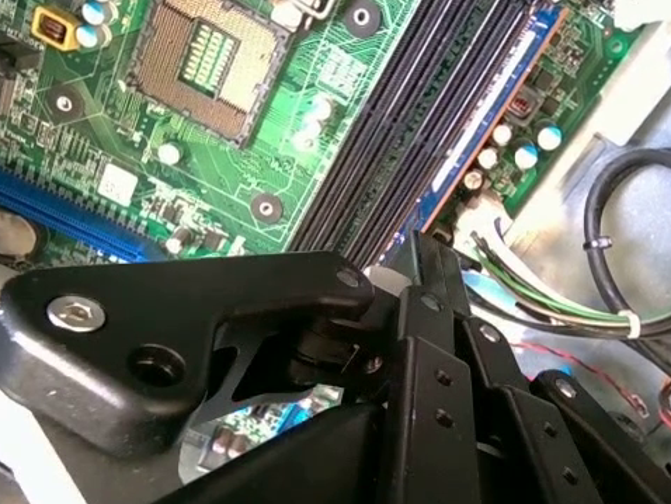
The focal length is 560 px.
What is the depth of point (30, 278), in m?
0.07
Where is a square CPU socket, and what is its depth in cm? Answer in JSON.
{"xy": [208, 61], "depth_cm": 18.2}
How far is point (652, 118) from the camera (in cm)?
20.4
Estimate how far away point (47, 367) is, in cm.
6.3
